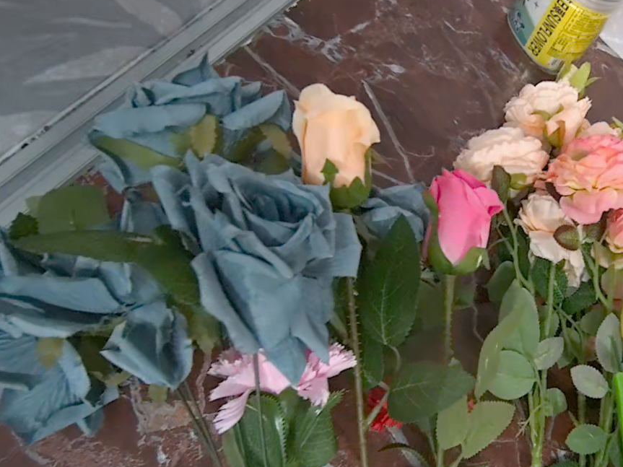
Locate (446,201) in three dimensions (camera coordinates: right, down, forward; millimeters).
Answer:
(80, -19, 283)

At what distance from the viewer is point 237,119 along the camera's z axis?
276 millimetres

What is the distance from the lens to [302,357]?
0.222 metres

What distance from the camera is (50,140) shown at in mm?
429

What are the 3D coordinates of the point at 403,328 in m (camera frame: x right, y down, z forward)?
(0.052, 0.050, 0.270)

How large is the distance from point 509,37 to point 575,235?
221 millimetres

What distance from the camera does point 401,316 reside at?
27.1 cm

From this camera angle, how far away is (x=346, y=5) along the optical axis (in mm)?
439

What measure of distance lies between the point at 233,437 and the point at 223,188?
0.143 m

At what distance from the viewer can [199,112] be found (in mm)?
268

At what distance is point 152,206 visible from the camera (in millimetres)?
266

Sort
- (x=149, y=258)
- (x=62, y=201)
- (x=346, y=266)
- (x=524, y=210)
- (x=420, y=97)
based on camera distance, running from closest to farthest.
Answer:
(x=149, y=258), (x=346, y=266), (x=62, y=201), (x=524, y=210), (x=420, y=97)

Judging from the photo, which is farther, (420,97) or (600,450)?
(420,97)

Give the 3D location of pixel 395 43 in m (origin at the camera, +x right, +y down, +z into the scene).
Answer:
(0.075, -0.149, 0.432)

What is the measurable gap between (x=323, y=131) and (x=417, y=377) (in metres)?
0.134

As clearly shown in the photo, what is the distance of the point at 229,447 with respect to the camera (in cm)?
28.4

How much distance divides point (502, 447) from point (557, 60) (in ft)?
1.089

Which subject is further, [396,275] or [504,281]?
[504,281]

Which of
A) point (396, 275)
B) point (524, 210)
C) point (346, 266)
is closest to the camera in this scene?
point (346, 266)

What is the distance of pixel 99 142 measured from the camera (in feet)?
0.908

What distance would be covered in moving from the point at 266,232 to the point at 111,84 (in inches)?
11.44

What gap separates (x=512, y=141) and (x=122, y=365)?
0.275 m

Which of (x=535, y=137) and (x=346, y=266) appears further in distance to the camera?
(x=535, y=137)
